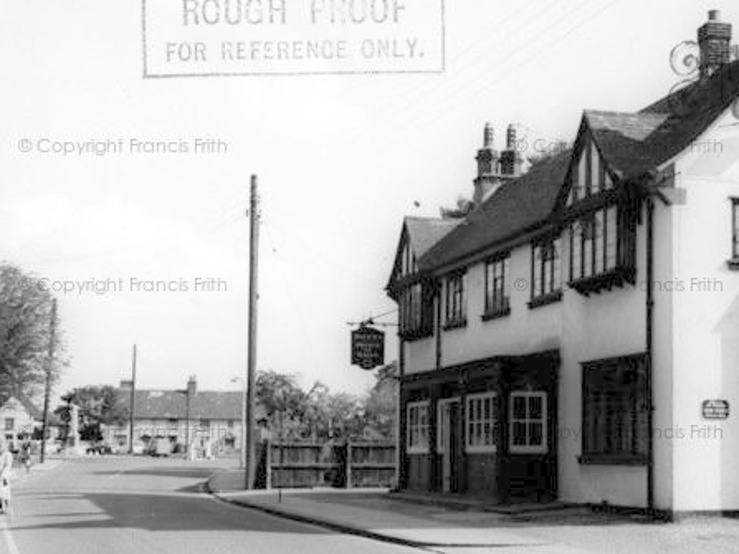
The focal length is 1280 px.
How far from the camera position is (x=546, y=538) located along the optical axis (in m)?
20.5

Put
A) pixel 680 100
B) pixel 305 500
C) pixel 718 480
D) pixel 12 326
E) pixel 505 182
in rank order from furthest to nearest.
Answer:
pixel 12 326 → pixel 505 182 → pixel 305 500 → pixel 680 100 → pixel 718 480

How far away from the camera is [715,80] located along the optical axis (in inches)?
1036

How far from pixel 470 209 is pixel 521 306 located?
422 inches

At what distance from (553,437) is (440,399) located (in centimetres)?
618

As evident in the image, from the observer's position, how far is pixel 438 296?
120 ft

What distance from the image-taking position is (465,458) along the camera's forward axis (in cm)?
3101

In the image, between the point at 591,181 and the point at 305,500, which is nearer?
the point at 591,181

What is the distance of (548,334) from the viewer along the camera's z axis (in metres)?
28.9

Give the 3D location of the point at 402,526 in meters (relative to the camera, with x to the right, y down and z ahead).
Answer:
(0.60, 4.52, 23.08)

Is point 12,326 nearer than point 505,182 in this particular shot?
No

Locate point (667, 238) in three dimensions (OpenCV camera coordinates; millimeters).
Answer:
(5484, -701, 23385)

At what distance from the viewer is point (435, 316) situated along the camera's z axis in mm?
36492

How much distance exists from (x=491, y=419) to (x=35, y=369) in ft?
160

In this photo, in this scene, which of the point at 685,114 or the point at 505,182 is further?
the point at 505,182

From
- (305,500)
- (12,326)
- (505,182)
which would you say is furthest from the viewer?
(12,326)

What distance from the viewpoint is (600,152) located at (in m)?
25.3

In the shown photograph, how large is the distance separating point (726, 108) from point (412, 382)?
14.8 m

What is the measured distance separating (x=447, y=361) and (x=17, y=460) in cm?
4418

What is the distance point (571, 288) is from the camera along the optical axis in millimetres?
27111

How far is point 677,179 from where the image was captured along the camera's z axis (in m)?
23.5

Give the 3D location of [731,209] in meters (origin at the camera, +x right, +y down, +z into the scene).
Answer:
(6.77, -1.27, 23.69)

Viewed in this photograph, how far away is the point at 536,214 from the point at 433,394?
6.88 metres
